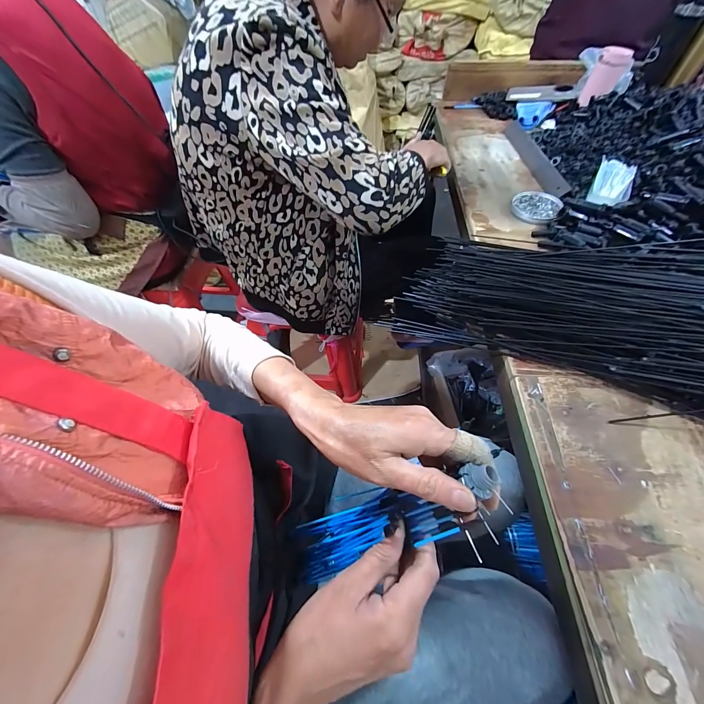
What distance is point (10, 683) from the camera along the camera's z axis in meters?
0.12

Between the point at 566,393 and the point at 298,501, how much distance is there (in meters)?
0.37

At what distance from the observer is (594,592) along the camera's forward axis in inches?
10.94

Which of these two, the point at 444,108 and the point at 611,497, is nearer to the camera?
the point at 611,497

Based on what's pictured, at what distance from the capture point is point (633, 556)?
0.29 meters

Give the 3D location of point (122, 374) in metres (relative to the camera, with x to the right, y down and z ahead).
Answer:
(-0.149, 0.015, 0.202)

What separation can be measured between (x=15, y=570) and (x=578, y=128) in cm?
105.1

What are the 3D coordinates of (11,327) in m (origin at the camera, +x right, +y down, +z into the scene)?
(-0.173, -0.012, 0.158)

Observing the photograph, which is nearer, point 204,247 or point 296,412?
point 296,412

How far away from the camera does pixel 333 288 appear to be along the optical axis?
0.72 m

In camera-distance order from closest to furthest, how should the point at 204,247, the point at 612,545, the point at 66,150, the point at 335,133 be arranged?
the point at 612,545
the point at 335,133
the point at 66,150
the point at 204,247

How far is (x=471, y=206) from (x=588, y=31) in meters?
0.85

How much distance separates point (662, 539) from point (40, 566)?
47.5 cm

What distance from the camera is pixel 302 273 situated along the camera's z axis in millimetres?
671

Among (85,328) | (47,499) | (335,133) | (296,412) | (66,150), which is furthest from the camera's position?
(66,150)

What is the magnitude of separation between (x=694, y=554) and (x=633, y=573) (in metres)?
0.07

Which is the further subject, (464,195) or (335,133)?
(464,195)

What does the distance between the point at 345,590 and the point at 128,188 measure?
82.3 cm

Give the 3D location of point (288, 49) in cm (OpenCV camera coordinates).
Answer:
(-8.5, -40.3, 41.3)

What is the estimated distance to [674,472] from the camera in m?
0.33

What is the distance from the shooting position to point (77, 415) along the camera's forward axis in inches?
6.50

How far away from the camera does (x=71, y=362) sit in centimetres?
18.0

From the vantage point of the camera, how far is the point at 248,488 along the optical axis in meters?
0.25
